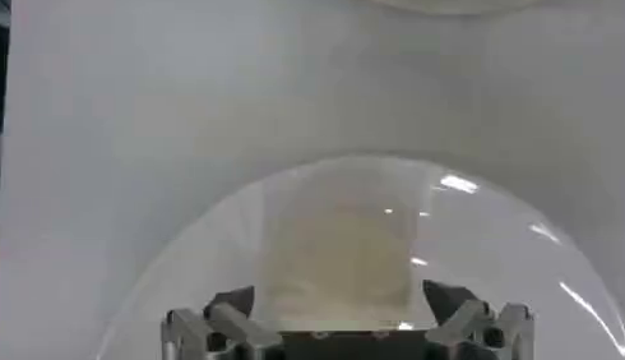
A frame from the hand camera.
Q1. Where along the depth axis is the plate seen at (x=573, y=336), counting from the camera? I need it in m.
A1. It's 0.243 metres away.

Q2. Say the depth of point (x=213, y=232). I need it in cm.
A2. The depth is 23.5 centimetres.

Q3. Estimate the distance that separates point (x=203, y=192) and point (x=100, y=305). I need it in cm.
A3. About 9.0 centimetres apart.

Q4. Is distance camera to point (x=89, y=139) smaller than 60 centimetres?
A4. Yes

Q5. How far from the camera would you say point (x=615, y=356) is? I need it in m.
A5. Around 0.241 metres.

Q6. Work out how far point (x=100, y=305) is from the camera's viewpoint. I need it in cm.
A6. Point (x=100, y=305) sits about 24.9 centimetres away.

